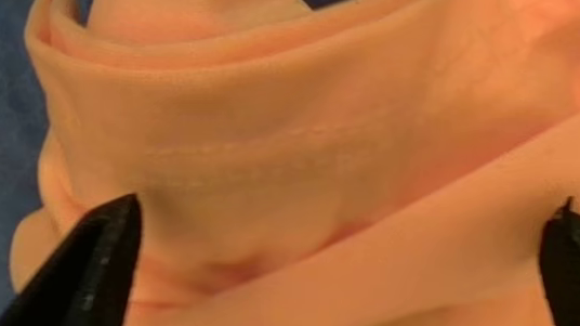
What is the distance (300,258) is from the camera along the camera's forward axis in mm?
131

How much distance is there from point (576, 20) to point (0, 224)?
133 mm

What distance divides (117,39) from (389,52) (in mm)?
49

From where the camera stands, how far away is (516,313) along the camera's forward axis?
0.14 m

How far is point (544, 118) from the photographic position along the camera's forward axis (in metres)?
0.12

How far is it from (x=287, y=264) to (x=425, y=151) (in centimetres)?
3.3

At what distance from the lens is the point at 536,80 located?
0.405 ft

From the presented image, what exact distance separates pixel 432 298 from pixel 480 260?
11mm

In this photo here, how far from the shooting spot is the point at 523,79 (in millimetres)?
123

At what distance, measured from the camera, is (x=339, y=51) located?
0.396 feet

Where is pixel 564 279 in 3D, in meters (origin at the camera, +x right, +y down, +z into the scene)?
(0.044, 0.019, 0.111)

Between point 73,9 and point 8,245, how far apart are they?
59mm

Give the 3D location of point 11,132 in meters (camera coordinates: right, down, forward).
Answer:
(-0.065, -0.007, 0.168)

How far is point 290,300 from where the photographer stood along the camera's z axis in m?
0.13

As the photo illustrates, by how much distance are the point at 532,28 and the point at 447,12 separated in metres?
0.01

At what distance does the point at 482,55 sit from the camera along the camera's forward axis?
0.12 metres

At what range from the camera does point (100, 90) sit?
12.0 cm

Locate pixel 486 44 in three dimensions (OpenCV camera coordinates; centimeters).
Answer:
(3.3, -1.9, 12.2)
